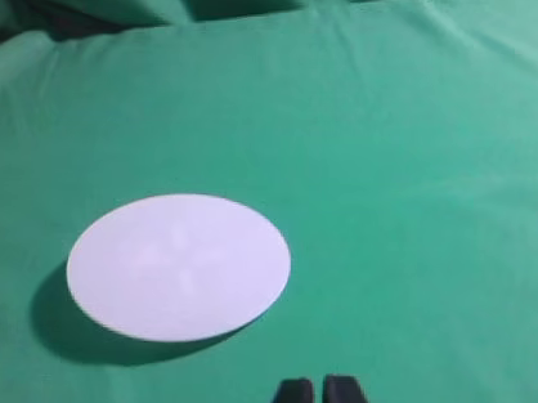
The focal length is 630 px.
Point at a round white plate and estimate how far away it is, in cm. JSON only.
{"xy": [173, 268], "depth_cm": 34.0}
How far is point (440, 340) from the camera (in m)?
0.299
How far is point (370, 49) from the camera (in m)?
0.575
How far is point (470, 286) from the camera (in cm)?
32.6
